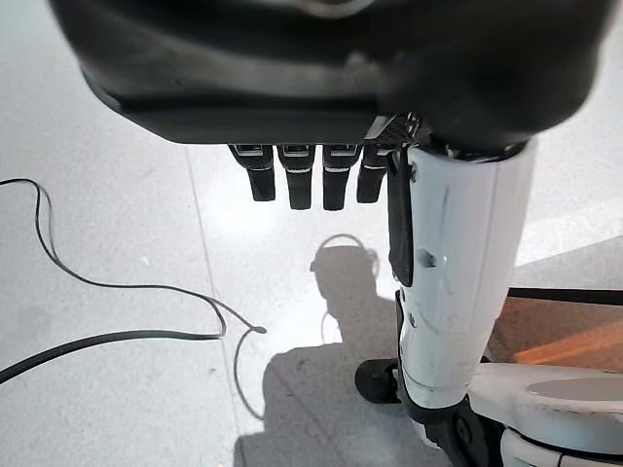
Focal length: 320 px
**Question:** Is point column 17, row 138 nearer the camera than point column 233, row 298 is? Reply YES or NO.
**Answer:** NO

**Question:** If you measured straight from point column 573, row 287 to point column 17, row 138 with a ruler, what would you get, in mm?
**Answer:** 1054

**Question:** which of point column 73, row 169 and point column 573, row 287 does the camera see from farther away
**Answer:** point column 73, row 169

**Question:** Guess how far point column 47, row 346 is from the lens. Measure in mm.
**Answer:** 516

